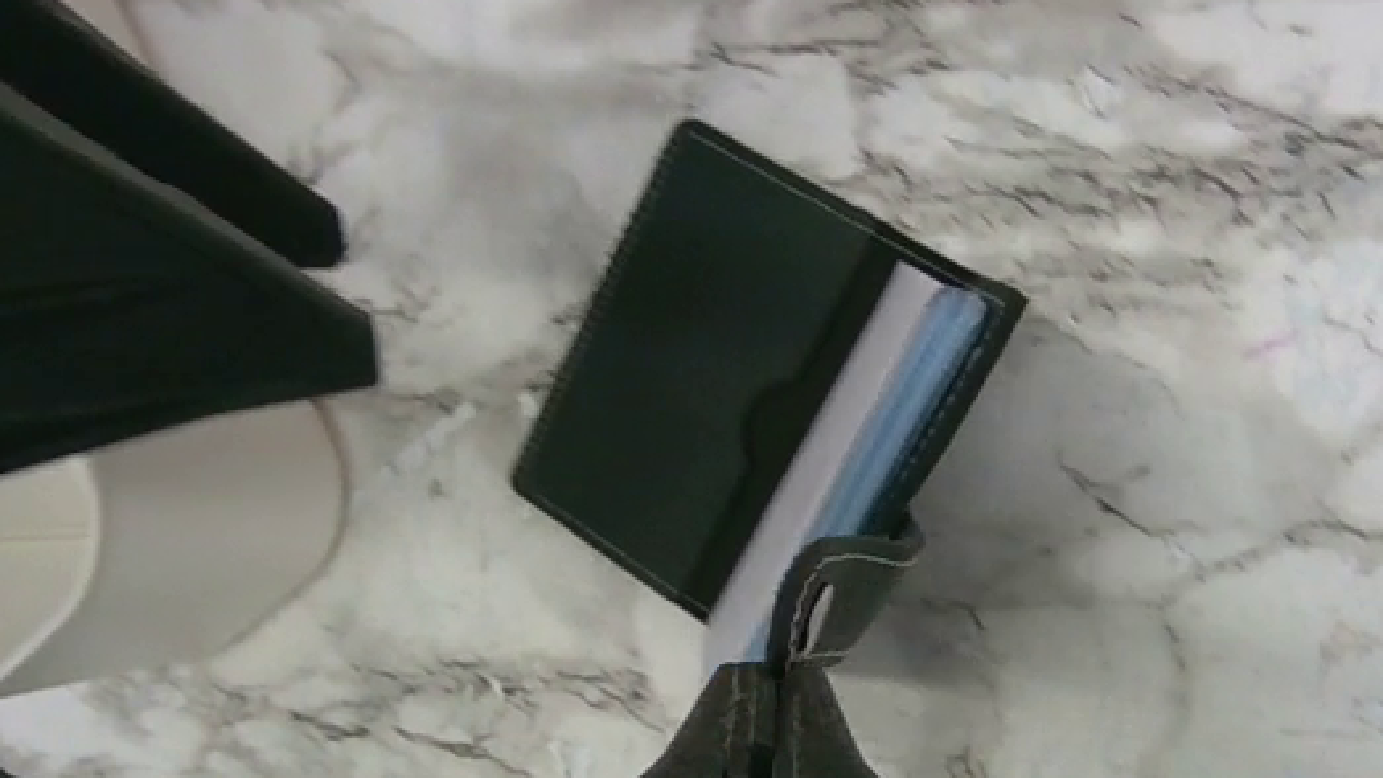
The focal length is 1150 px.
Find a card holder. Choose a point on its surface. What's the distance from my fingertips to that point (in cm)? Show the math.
Where the fingertips would meet: at (780, 690), depth ≈ 14.9 cm
Card holder: at (754, 265), depth ≈ 27.1 cm
Forward = object depth − fingertip depth = 27.1 − 14.9 = 12.2 cm
Right of the fingertips ≈ -1.0 cm
Down from the fingertips ≈ -8.4 cm
Total distance = √(forward² + right² + down²) = √(12.2² + (-1.0)² + (-8.4)²) = 14.8 cm
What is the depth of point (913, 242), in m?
0.257
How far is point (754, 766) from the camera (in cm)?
10.6
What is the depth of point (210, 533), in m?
0.284
